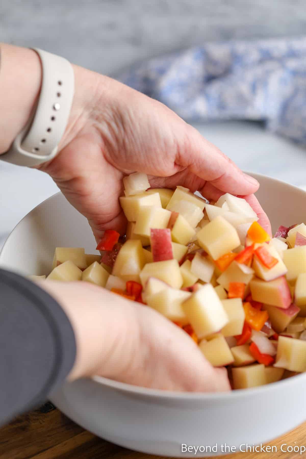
**Along the viewing direction, how far away is the diced orange bell pepper near (255,316)? Measure in meters. Just the number.**
0.427

**The diced potato near (205,311) — how wide is it in reality? Measure in meters. Just the number.**
0.022

**What width must the gripper clear to close on the diced orange bell pepper near (255,316)? Measure in meters. Just the number.**
0.014

